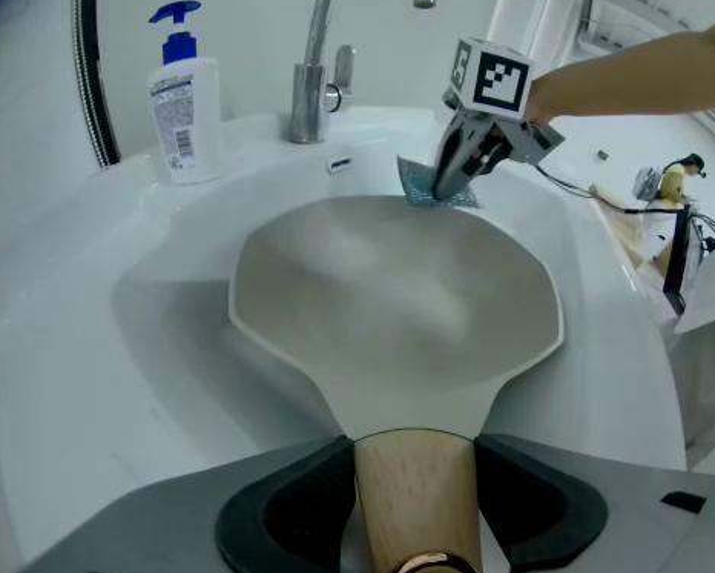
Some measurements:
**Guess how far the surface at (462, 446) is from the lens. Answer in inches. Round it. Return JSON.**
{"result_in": 3}

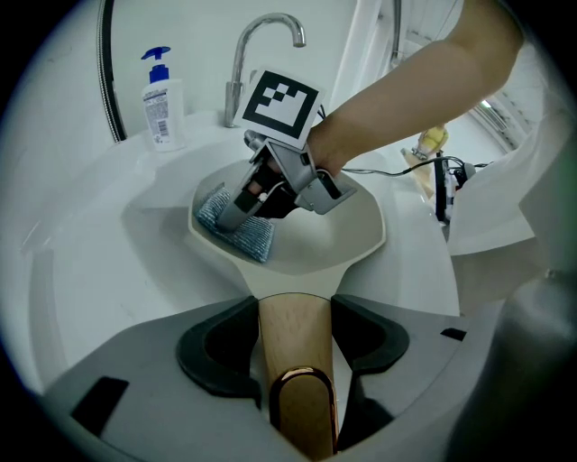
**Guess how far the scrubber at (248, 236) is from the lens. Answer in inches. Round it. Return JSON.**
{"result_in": 8}

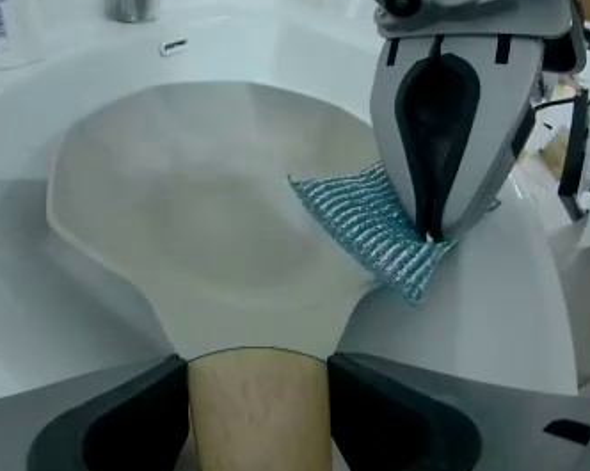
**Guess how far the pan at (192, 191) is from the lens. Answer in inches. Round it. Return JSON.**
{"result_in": 10}

